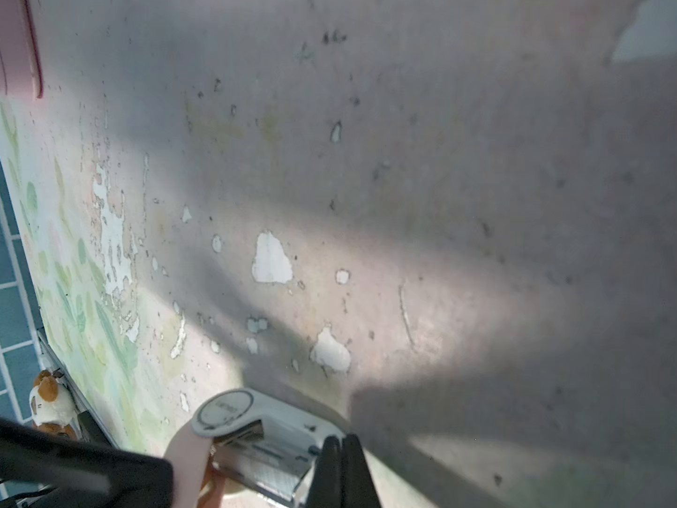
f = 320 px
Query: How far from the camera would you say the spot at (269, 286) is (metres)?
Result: I'd say 0.112 m.
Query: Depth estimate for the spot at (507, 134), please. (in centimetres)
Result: Its depth is about 6.0 cm.
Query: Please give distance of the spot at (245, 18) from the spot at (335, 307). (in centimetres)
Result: Somewhere around 8.4 cm.
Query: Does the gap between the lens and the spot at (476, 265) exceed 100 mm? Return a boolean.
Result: false
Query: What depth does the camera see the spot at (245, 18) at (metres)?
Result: Somewhere near 0.095 m.
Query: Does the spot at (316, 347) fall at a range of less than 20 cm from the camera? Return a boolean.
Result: true
